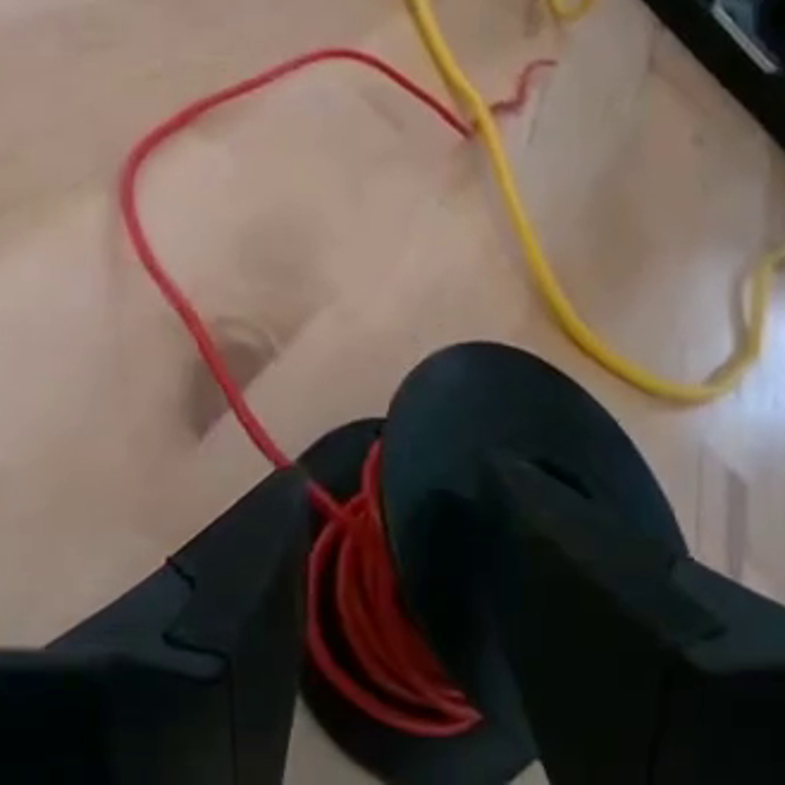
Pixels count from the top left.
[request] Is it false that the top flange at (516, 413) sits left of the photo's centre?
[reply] Yes
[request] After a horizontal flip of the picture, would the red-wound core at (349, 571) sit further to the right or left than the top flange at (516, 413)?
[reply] Right
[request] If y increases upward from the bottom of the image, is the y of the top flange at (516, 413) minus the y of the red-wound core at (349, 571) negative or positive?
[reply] Positive
